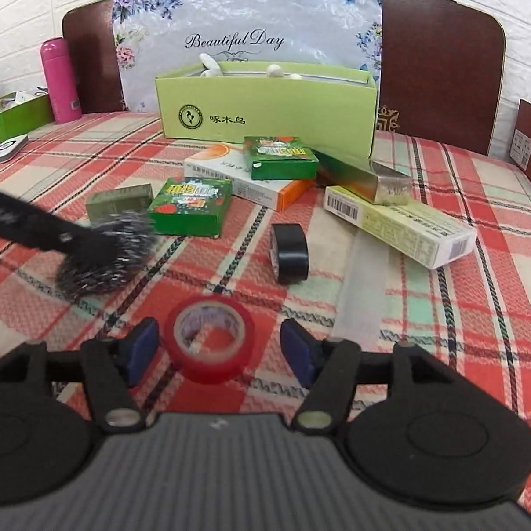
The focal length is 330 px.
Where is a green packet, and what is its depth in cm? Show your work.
Pixel: (272, 157)
Endpoints: (246, 158), (317, 158)
Span in pixels = 317 − 246 = 71 px
True span ≈ 6.4 cm
Depth = focal length × true span / span in pixels = 330 × 6.4 / 71 = 29.7 cm
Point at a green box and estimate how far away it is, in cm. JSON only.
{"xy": [330, 107], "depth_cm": 32.9}
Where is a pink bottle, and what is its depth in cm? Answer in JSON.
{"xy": [54, 49], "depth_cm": 52.9}
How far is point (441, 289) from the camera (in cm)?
19.4
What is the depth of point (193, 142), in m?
0.419
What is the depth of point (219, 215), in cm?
25.0
